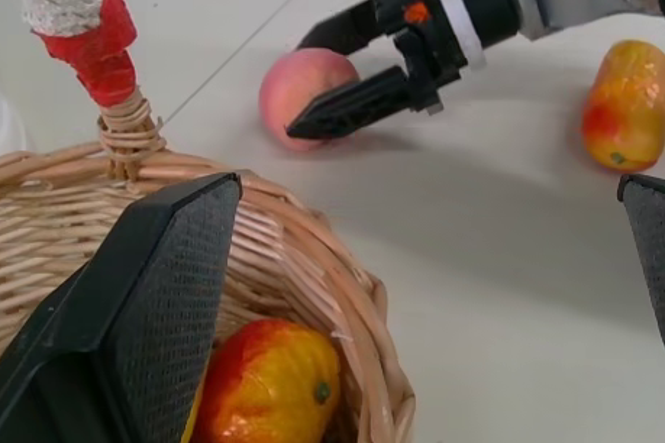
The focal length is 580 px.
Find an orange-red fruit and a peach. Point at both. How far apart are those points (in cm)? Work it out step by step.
Orange-red fruit: at (628, 107), depth ~ 31.6 cm
Peach: at (302, 74), depth ~ 32.8 cm
Gap across the image ~ 18.3 cm
Depth gap = 32.8 - 31.6 = 1.2 cm
Straight-line distance = sqrt(gap across the image**2 + depth gap**2) = sqrt(18.3**2 + 1.2**2) = 18.3 cm
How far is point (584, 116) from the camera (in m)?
0.333
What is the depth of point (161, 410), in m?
0.070
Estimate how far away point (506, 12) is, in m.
0.304
